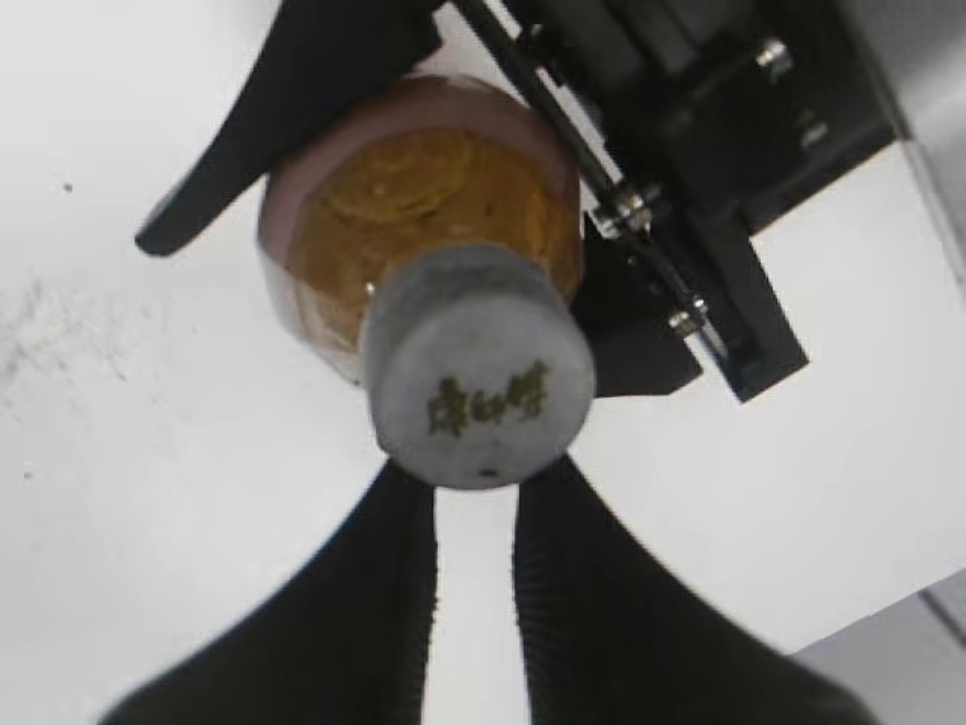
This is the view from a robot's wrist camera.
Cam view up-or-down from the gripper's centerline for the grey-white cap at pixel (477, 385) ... up
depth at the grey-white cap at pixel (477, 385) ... 9 cm
